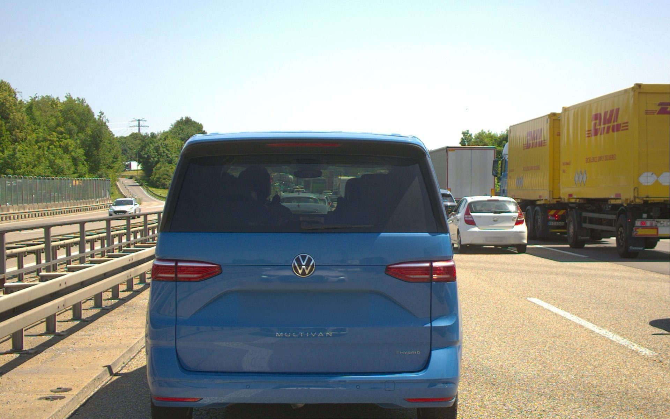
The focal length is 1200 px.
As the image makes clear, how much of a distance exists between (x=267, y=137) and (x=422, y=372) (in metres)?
1.70

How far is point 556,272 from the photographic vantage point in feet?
76.8

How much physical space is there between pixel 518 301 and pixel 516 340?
14.8ft

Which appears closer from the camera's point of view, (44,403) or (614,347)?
(44,403)

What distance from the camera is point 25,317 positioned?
9.08 metres

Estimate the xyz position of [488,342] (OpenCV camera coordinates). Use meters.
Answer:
(1.59, 1.39, 12.21)

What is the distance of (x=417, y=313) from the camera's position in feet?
22.1

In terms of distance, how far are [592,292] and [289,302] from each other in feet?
41.6

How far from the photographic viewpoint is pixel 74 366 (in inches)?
390

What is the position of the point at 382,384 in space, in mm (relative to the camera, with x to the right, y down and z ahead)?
(274, 987, 6626)

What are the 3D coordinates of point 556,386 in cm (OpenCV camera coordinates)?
(178, 143, 954)

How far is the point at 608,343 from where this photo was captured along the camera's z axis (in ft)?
40.5

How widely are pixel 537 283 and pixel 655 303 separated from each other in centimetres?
394

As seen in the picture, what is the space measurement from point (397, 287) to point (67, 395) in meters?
2.99

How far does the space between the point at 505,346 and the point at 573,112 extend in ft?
77.5

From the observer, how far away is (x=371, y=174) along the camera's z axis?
6805 millimetres

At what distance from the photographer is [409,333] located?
668 centimetres

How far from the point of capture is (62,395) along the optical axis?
27.9 feet

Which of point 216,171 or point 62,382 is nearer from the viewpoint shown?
point 216,171

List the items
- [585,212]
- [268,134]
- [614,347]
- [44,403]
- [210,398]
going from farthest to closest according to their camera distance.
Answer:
[585,212] > [614,347] > [44,403] > [268,134] > [210,398]

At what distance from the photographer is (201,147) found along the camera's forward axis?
6.74m

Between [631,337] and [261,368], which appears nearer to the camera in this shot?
[261,368]

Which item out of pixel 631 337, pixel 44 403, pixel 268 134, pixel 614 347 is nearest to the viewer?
pixel 268 134
